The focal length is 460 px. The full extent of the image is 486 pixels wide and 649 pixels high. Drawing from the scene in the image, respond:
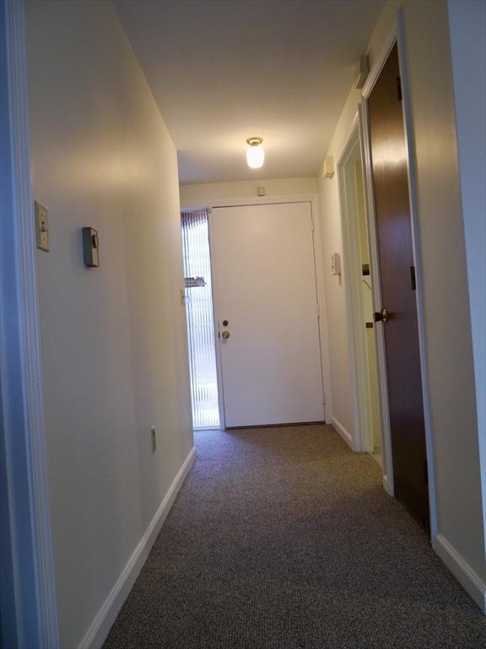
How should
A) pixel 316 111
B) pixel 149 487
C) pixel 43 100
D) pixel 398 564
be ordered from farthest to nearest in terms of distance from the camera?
pixel 316 111, pixel 149 487, pixel 398 564, pixel 43 100

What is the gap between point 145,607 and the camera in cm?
150

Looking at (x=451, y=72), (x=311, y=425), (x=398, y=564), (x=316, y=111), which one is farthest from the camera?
(x=311, y=425)

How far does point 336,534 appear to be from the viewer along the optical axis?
1939 millimetres

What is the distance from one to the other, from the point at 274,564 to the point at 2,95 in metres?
1.69

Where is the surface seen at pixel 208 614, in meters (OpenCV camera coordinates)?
(-0.11, 0.90, 1.43)

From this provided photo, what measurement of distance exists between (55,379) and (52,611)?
52 cm

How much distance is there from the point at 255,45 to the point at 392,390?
5.86 ft

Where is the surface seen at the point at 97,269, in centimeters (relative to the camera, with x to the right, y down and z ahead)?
(-48, -18, 152)

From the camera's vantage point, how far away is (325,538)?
1906 millimetres

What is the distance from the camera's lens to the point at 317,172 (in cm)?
416

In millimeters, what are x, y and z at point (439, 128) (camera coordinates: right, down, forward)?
(635, -635, 1486)

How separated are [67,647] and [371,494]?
5.46 feet

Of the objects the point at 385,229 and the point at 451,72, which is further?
the point at 385,229

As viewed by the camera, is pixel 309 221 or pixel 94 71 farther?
pixel 309 221

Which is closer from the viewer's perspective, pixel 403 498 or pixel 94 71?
pixel 94 71

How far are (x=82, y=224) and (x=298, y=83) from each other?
177cm

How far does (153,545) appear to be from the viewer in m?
1.95

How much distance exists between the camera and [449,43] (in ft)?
4.51

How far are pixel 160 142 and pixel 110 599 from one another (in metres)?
2.38

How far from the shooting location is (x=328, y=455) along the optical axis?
317 cm

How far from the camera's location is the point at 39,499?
101cm

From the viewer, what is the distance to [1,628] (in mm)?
998
